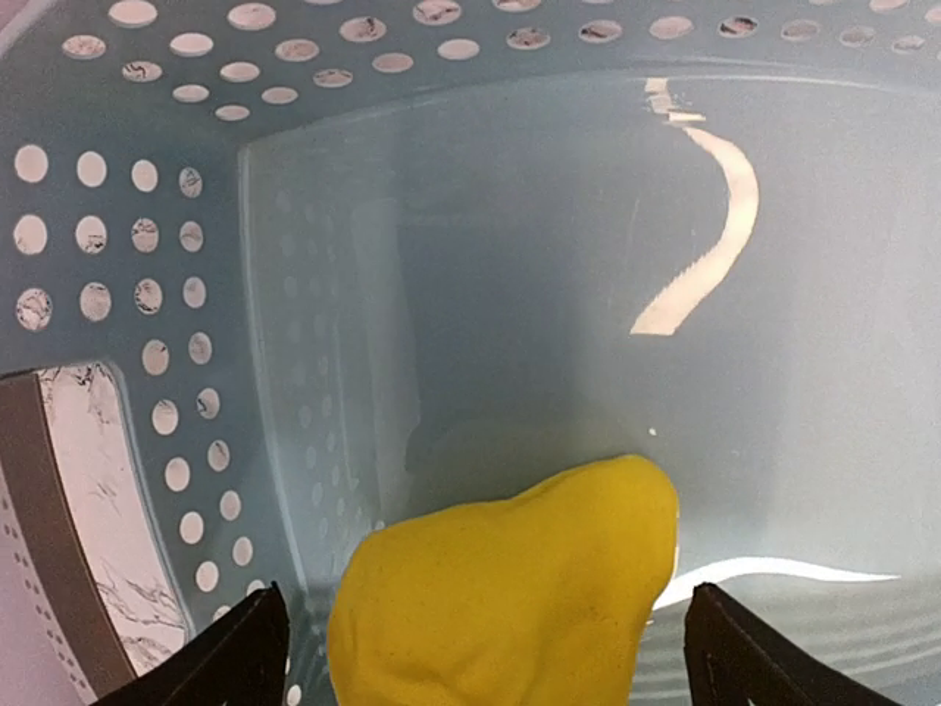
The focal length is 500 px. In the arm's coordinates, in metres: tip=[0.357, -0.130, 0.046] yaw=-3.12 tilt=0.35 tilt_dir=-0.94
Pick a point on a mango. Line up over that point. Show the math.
Mango: pixel (515, 602)
Going straight down, the gripper lands at: (484, 621)
Error right in the picture ≈ 0.007 m
Error up in the picture ≈ 0.012 m
Picture right, in the arm's axes = (cos(yaw), sin(yaw)) = (cos(-3.12), sin(-3.12)) = (-1.000, -0.022)
Picture up, in the arm's axes = (-sin(yaw), cos(yaw)) = (0.022, -1.000)
Move = error right × picture right + error up × picture up = 0.007 × (-1.000, -0.022) + 0.012 × (0.022, -1.000) = (-0.007, -0.012) m
Goal = tip + move = (0.357, -0.130) + (-0.007, -0.012) = (0.350, -0.142) m
Length of the move = √((-0.007)² + (-0.012)²) = 0.014 m
Lined up before the move (within 0.02 m)? 0.014 < 0.02, so yes
